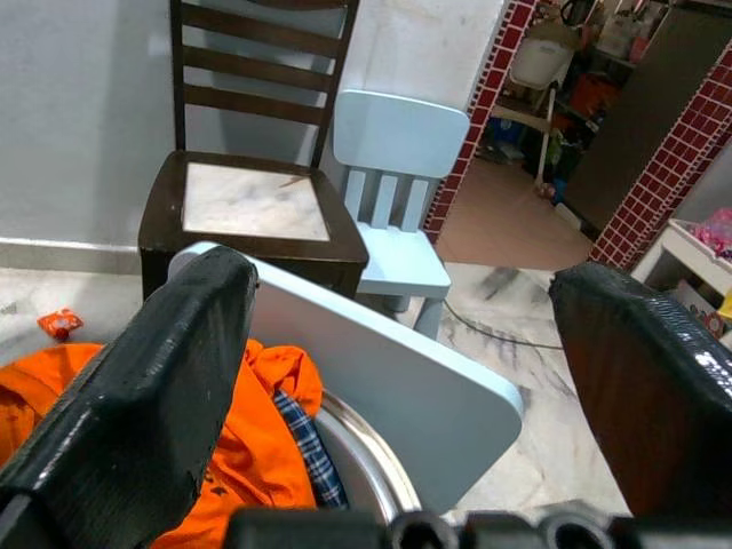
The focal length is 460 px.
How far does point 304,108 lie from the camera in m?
1.08

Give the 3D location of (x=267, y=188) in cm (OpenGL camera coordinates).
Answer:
(-21.4, 17.3, -101.5)

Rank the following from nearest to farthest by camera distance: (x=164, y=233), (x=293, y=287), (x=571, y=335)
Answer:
(x=571, y=335)
(x=293, y=287)
(x=164, y=233)

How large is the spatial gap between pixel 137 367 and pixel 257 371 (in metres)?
0.35

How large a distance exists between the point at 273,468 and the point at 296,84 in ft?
2.98

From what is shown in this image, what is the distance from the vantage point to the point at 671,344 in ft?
0.22

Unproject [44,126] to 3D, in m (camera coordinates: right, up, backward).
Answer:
(-0.712, 0.312, -1.027)

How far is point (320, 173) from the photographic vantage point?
1.14m

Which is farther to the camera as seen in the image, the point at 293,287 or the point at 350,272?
the point at 350,272

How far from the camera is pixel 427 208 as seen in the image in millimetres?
1361

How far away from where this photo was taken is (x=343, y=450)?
400 mm

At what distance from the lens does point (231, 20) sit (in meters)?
0.96

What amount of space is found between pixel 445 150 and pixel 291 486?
3.391ft

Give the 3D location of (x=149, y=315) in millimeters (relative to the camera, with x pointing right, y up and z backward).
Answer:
(-33, -7, -71)

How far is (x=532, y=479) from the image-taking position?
1.10 metres

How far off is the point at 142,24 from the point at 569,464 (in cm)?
142.1

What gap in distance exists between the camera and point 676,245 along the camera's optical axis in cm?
164.1

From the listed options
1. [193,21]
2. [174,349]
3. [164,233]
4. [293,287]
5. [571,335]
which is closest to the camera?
[174,349]

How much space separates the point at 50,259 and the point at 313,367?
1.10m

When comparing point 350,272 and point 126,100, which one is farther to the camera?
point 126,100

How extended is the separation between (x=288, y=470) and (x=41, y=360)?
212 millimetres

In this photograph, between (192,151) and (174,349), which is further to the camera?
(192,151)

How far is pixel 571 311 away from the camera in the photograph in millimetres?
92
